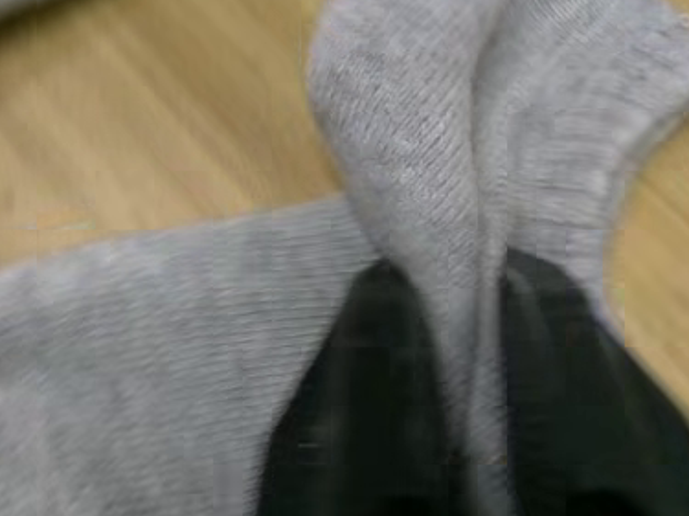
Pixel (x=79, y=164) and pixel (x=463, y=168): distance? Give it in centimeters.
Around 7.0 cm
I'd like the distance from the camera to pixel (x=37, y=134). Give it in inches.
Around 5.0 in
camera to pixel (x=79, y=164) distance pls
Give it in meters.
Around 0.126 m
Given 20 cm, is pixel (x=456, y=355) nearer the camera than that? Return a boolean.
True
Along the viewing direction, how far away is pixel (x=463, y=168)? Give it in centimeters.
Around 9.4 cm
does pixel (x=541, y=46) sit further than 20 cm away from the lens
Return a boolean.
False
